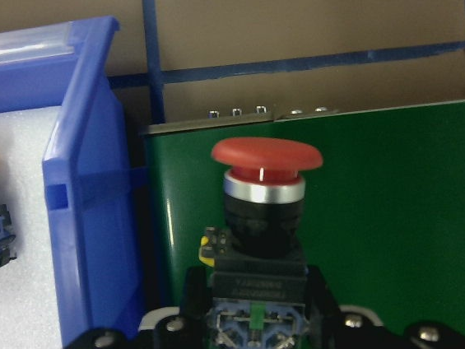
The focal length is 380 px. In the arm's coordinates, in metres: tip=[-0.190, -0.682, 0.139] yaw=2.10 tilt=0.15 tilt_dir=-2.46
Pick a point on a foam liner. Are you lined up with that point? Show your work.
Foam liner: pixel (8, 304)
Going straight down, the gripper lands at: (251, 289)
Gap right in the picture ≈ -0.169 m
Gap up in the picture ≈ -0.043 m
Picture right, in the arm's axes = (cos(yaw), sin(yaw)) = (cos(2.10), sin(2.10)) = (-0.505, 0.863)
Picture up, in the arm's axes = (-sin(yaw), cos(yaw)) = (-0.863, -0.505)
Move = gap right × picture right + gap up × picture up = -0.169 × (-0.505, 0.863) + (-0.043) × (-0.863, -0.505) = (0.122, -0.124) m
Target = tip + move = (-0.190, -0.682) + (0.122, -0.124) = (-0.068, -0.806) m
Distance to move = √(0.122² + (-0.124)²) = 0.174 m
Lined up (within 0.02 m)? 0.174 ≥ 0.02, so no
